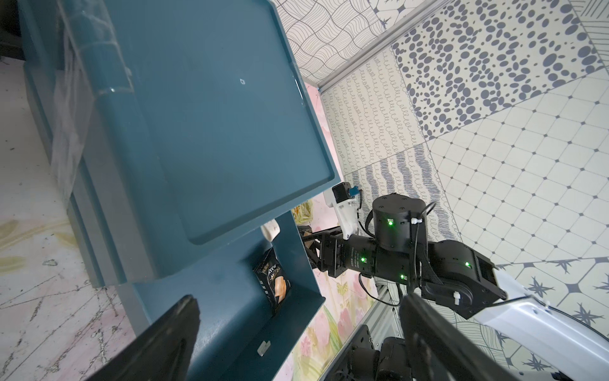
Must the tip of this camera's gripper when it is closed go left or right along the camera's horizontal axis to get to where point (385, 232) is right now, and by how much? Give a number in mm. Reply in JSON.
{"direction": "right", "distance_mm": 120}

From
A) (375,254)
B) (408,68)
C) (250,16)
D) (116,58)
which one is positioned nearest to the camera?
(116,58)

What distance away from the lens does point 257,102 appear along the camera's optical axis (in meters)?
0.178

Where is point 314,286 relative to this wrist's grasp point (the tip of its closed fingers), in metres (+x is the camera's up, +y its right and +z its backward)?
(-0.103, 0.023, -0.252)

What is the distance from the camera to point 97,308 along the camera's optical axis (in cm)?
22.8

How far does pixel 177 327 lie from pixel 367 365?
0.517 m

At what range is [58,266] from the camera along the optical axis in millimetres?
217

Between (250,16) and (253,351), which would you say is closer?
(250,16)

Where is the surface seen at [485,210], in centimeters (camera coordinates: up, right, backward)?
(-6.2, 49.4, -57.0)

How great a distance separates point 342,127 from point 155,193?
789 mm

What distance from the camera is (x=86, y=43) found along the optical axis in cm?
9.7

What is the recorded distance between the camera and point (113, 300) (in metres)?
0.239

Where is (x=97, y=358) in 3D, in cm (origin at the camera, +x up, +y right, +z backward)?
(-16.7, -20.8, -21.9)

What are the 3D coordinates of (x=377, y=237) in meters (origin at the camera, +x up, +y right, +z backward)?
(-0.071, 0.114, -0.315)

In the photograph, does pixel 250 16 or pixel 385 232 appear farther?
pixel 385 232

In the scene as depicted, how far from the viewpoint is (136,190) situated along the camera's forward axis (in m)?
0.095

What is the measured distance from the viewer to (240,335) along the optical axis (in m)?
0.313

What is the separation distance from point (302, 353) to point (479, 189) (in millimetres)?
584

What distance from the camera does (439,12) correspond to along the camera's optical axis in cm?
61.3

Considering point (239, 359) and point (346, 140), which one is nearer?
point (239, 359)

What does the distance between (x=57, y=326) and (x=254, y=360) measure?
21.2cm

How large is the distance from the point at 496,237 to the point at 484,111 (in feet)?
1.017

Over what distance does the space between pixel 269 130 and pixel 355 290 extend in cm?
54.8

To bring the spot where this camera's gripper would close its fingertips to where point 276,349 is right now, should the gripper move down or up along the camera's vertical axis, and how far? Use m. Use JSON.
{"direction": "down", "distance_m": 0.159}

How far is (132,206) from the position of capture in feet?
0.311

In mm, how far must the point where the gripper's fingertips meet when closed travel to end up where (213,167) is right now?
88

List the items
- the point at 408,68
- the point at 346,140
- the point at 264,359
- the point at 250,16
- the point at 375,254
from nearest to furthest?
the point at 250,16
the point at 264,359
the point at 375,254
the point at 408,68
the point at 346,140
